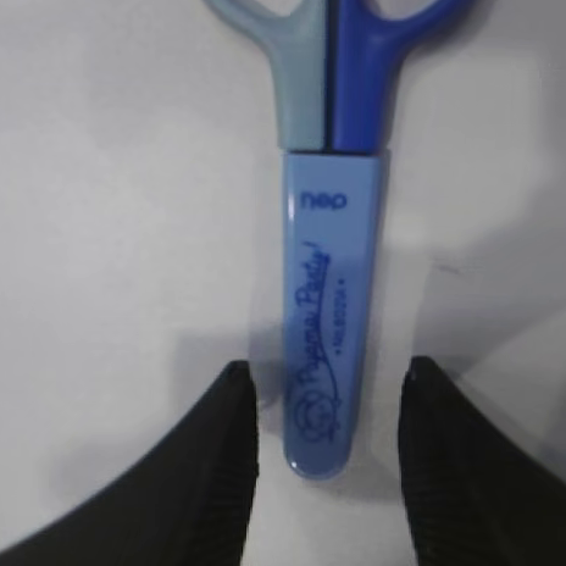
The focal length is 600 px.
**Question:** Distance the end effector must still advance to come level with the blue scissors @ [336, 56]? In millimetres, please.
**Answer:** 16

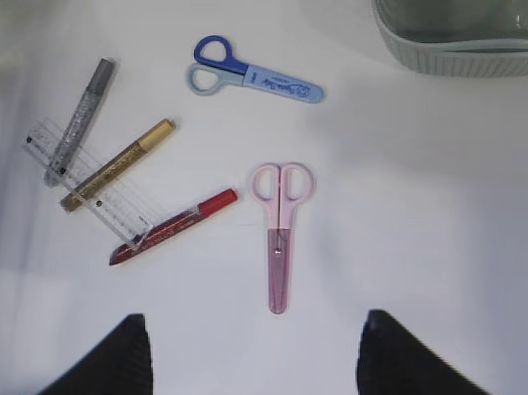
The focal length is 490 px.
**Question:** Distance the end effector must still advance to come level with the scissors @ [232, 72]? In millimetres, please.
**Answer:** 344

